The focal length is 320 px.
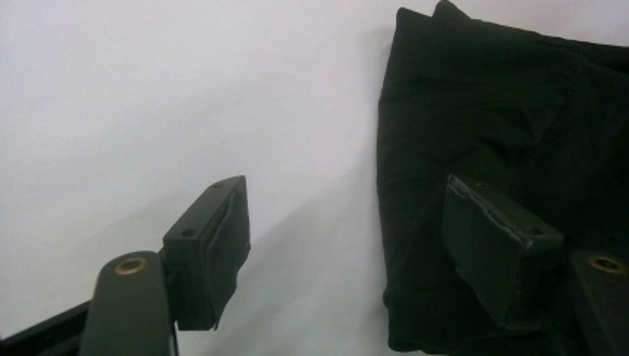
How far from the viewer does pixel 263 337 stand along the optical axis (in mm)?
117

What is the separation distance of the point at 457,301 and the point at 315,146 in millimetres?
93

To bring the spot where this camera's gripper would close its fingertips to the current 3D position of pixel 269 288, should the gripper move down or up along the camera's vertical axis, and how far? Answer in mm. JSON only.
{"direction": "down", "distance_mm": 36}

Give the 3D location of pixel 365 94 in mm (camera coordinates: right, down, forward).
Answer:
(29, -48, 185)

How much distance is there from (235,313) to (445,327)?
0.239ft

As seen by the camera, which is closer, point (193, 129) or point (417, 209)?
point (417, 209)

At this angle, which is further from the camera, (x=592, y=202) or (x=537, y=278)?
(x=592, y=202)

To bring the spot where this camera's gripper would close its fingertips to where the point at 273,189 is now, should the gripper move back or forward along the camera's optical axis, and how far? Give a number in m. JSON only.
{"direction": "forward", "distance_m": 0.033}

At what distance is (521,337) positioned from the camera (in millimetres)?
98

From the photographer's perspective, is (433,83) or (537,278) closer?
(537,278)

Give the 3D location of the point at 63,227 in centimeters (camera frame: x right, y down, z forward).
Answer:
(-9.8, 1.9, 12.4)

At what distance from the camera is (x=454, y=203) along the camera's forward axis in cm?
9.1

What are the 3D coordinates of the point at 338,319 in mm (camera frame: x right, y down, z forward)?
(9, 54, 124)

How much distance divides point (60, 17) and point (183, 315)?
19.8cm

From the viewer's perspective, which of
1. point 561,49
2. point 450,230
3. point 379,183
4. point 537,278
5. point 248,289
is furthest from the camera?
point 561,49

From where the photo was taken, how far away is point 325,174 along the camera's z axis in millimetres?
155

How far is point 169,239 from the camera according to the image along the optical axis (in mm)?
67

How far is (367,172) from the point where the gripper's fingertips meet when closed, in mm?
49

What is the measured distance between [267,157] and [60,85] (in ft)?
0.357

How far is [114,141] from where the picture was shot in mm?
146

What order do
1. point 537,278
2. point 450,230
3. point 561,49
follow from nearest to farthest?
point 537,278, point 450,230, point 561,49

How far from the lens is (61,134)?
0.472 ft

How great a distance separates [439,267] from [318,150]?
7.9 cm

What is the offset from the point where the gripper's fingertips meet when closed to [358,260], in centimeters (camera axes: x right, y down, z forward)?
(0.9, 2.7, 2.3)

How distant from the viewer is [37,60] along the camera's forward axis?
0.162 metres

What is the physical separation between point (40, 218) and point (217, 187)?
8.6cm

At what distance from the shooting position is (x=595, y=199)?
16.2cm
